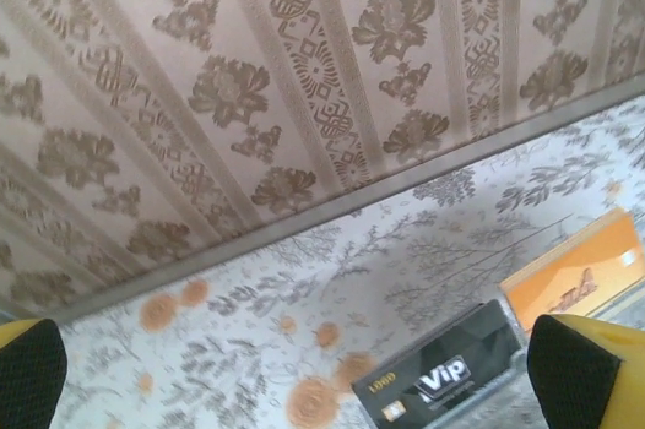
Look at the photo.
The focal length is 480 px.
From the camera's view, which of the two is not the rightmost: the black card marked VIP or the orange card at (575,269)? the black card marked VIP
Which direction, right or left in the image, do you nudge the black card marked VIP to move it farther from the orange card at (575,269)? left
